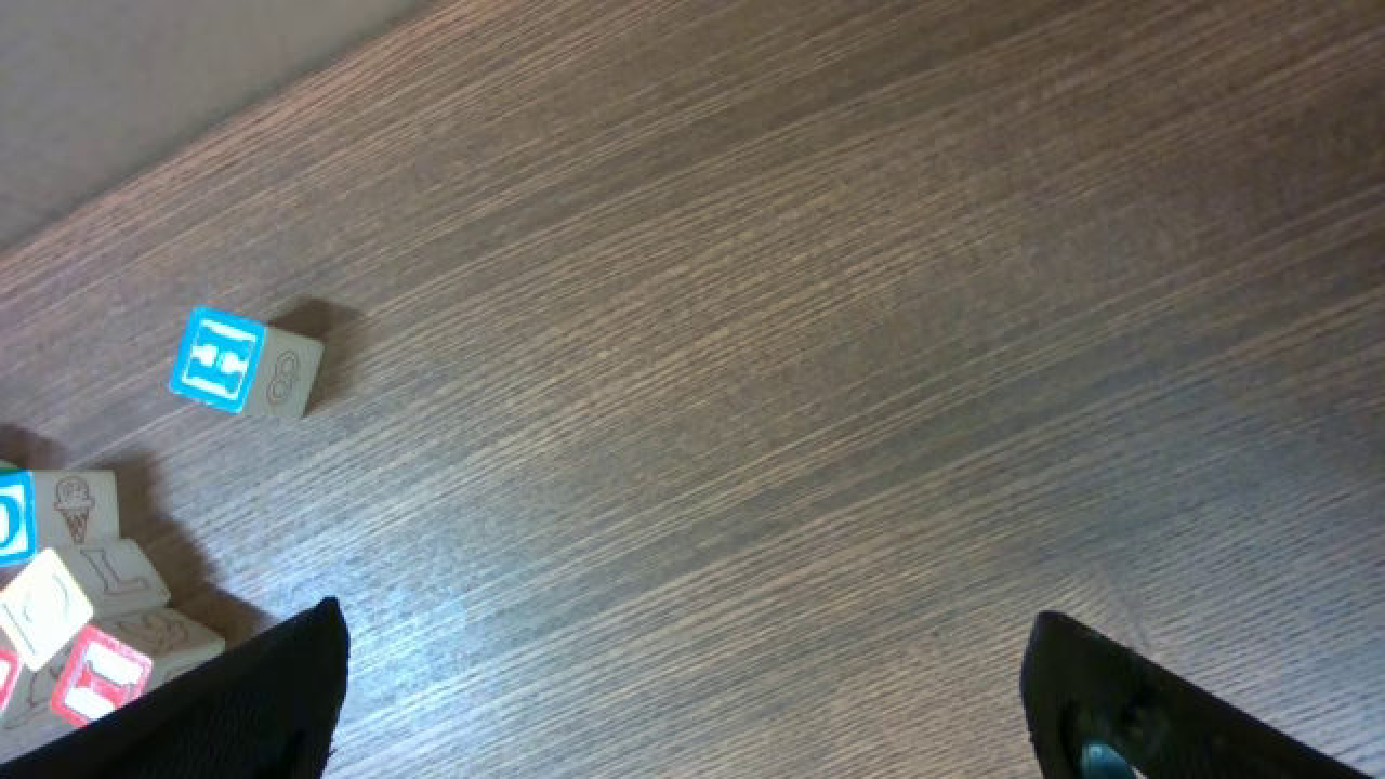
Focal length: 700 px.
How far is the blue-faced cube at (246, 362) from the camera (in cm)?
22.6
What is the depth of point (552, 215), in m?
0.250
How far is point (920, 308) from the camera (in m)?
0.228
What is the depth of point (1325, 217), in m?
0.213
